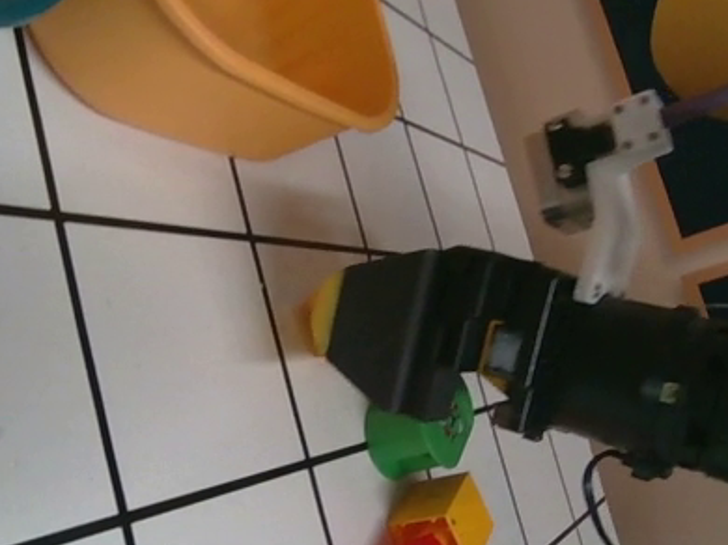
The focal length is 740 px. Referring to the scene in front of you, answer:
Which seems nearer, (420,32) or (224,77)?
(224,77)

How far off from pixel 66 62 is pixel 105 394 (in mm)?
112

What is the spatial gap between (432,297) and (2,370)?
0.140 meters

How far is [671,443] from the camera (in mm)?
253

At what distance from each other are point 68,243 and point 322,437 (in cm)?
13.8

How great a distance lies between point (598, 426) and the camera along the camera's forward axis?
0.269 m

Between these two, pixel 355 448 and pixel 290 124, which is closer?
pixel 290 124

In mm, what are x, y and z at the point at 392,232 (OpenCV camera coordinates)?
(17, -23, 444)

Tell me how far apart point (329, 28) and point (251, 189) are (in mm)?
88

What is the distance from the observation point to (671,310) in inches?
10.69

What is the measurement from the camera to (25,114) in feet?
0.787

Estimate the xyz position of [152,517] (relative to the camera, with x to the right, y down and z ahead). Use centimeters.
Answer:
(-6.8, 7.8, 22.6)

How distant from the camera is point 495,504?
1.437ft

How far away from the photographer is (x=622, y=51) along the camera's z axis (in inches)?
27.34

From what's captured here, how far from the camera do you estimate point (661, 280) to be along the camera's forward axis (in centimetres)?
66.9

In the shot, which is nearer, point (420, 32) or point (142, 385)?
point (142, 385)

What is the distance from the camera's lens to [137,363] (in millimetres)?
244
